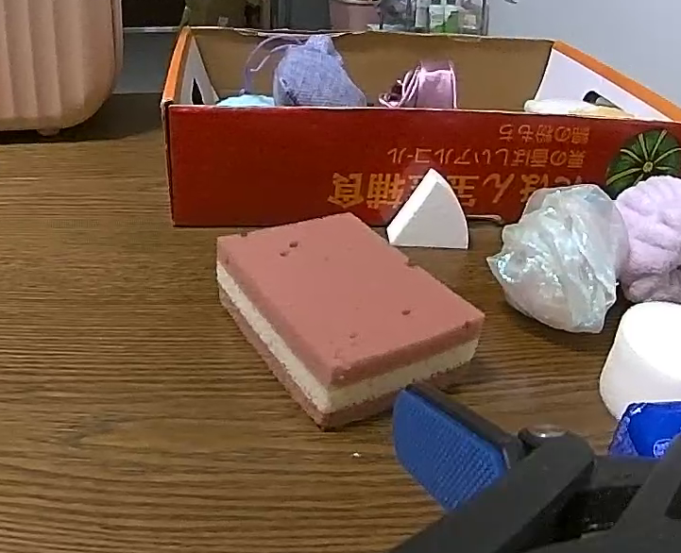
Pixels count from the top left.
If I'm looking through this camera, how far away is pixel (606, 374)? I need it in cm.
about 27.9 centimetres

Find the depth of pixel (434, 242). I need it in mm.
about 384 millimetres

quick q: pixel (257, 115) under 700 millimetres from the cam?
yes

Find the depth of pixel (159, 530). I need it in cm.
about 20.7 centimetres

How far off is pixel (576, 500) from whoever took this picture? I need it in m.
about 0.094 metres

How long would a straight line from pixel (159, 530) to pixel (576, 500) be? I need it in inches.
about 5.9 inches

